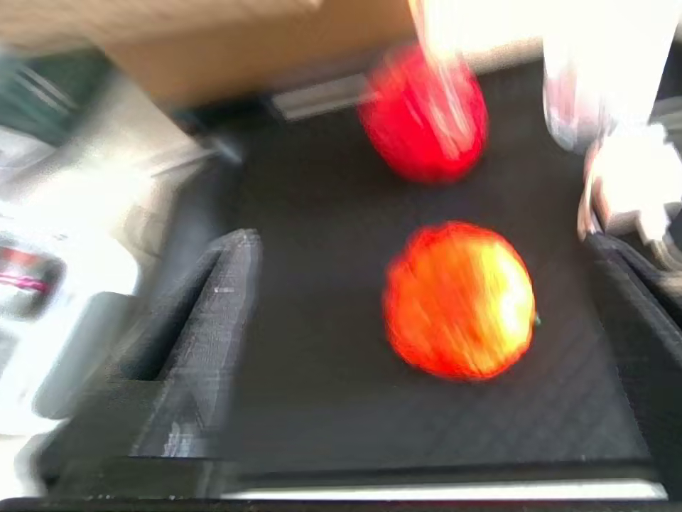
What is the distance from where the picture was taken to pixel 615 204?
0.28 metres

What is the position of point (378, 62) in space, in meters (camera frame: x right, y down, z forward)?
(0.035, -0.178, 0.419)

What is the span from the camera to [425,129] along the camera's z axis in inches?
12.60

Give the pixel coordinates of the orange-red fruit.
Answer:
(459, 298)

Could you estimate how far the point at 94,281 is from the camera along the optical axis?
388mm

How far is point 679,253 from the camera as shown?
0.838ft

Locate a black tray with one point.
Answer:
(322,397)

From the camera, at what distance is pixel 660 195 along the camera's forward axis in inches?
10.53

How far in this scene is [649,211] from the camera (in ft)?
0.88

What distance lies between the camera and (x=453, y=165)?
338mm

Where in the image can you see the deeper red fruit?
(421, 121)

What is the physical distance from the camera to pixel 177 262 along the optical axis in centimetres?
39.6
